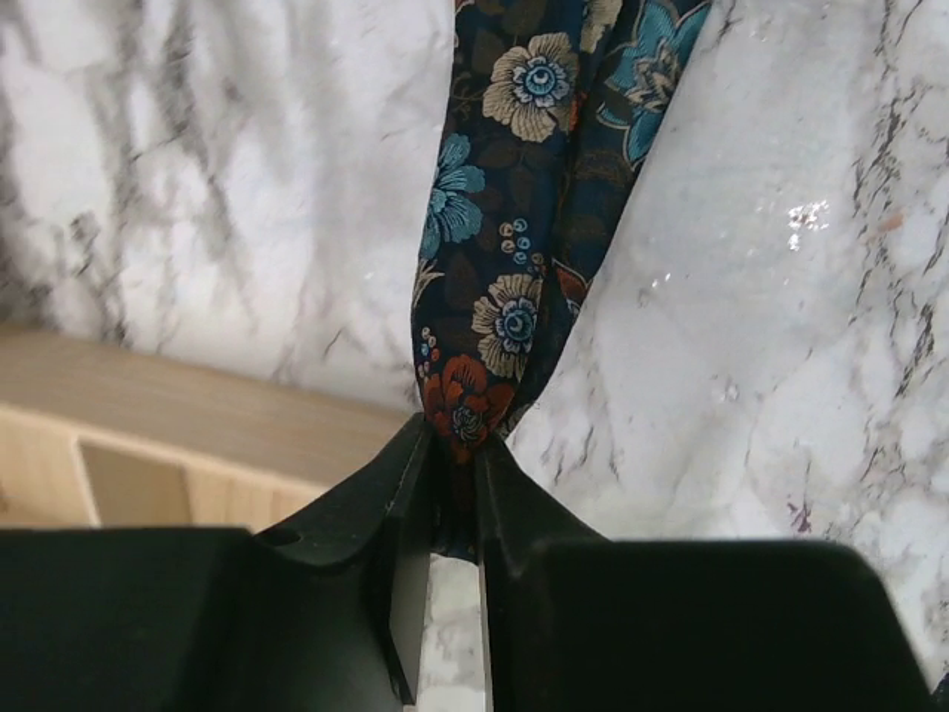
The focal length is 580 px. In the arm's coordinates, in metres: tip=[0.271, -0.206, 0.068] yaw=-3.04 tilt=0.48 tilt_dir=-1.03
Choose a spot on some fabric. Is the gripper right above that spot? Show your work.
Fabric: at (561, 82)
Going straight down, the gripper lands at: (496, 346)
Offset right in the picture: about 0.022 m
Offset up in the picture: about 0.082 m
Picture right, in the arm's axes = (cos(yaw), sin(yaw)) = (cos(-3.04), sin(-3.04)) = (-0.995, -0.101)
Picture up, in the arm's axes = (-sin(yaw), cos(yaw)) = (0.101, -0.995)
Move = offset right * picture right + offset up * picture up = 0.022 * (-0.995, -0.101) + 0.082 * (0.101, -0.995) = (-0.014, -0.084) m
Goal = tip + move = (0.271, -0.206) + (-0.014, -0.084) = (0.257, -0.290) m
Distance to move = sqrt((-0.014)^2 + (-0.084)^2) = 0.085 m
Lined up (within 0.02 m)? 0.085 >= 0.02, so no
